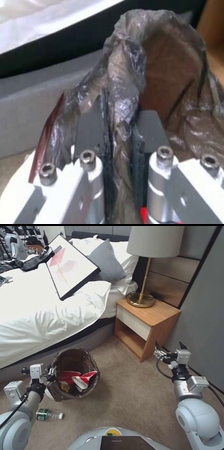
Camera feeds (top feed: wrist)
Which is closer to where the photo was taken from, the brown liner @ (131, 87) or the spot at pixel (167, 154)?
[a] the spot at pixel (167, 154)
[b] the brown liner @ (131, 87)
a
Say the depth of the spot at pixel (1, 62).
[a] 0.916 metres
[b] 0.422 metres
b
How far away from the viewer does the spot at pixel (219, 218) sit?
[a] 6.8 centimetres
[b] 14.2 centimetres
a
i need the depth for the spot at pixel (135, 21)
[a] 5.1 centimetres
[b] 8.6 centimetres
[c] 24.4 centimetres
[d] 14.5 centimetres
d
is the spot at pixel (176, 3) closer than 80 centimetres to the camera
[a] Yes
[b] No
a
